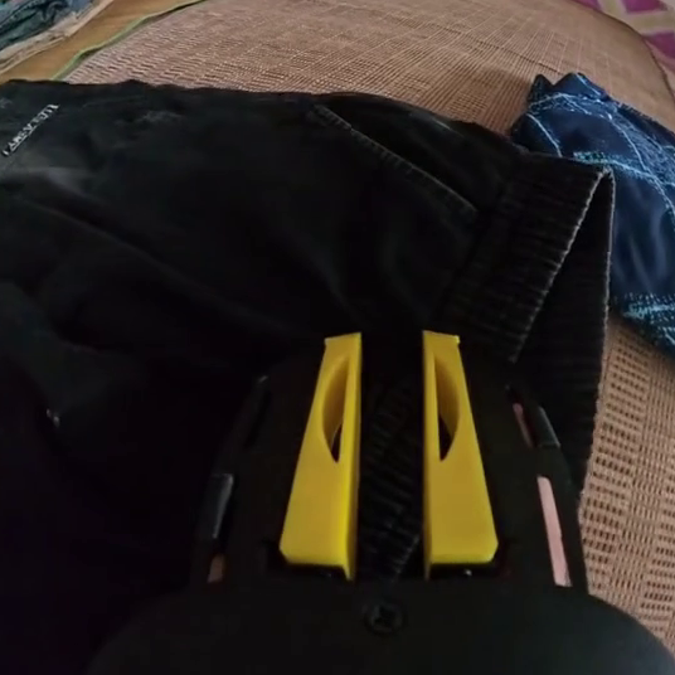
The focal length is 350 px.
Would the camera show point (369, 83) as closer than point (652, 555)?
No

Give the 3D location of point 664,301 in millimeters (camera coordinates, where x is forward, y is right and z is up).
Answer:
(258, 323, 38)

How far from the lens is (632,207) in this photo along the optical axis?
0.918 ft

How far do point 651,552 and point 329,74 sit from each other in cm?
71.9

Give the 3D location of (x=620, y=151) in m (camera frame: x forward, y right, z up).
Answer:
(0.298, 0.323, 0.224)

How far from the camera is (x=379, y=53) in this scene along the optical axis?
50.9cm

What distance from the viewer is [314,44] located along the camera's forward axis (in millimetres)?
522

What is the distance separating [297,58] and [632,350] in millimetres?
645

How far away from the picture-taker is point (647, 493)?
225 millimetres

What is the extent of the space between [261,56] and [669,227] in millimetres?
659

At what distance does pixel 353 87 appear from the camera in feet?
1.465

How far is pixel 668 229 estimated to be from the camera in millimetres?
271

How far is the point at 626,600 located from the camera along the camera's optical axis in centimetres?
18.6

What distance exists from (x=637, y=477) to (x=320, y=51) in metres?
0.752

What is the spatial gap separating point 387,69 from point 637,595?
2.452 ft

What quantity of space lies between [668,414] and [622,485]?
99mm

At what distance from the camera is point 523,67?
0.535 meters

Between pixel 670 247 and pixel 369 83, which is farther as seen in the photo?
pixel 369 83

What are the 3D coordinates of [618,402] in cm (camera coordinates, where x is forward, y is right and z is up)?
(26.2, 26.0, -6.2)

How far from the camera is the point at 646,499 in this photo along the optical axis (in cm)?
22.3
